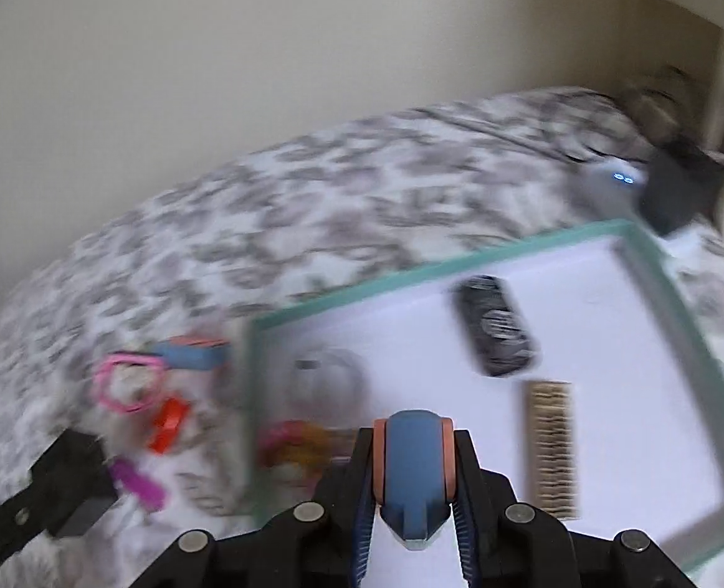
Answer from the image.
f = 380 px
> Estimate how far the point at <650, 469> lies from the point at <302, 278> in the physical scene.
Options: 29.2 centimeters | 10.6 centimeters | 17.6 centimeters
29.2 centimeters
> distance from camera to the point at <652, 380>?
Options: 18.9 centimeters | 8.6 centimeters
18.9 centimeters
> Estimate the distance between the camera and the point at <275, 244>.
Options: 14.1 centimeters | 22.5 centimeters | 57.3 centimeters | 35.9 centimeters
35.9 centimeters
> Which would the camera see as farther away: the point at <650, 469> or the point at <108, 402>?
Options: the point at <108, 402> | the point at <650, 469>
the point at <108, 402>
